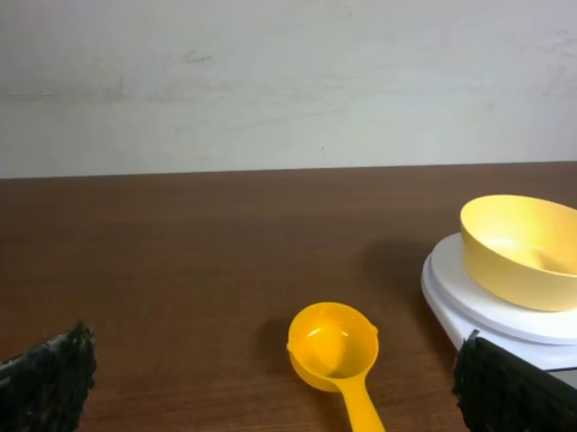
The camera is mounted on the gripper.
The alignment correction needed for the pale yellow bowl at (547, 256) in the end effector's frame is 0.244 m right and 0.116 m down.
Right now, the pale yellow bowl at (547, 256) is 0.356 m from the gripper tips.
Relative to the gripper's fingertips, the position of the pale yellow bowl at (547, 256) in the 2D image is higher.
